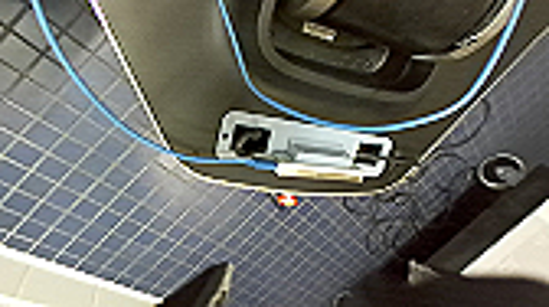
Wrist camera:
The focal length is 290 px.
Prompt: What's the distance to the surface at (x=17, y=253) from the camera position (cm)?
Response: I'd estimate 62.5 cm.

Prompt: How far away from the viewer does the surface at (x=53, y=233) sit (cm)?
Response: It's roughly 63.3 cm from the lens.

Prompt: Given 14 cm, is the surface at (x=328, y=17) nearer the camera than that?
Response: No

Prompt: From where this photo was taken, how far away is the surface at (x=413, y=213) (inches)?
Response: 40.4 in, roughly.

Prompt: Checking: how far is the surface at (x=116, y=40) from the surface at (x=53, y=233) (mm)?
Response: Best guess: 589 mm.

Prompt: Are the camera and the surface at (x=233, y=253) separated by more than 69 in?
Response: No

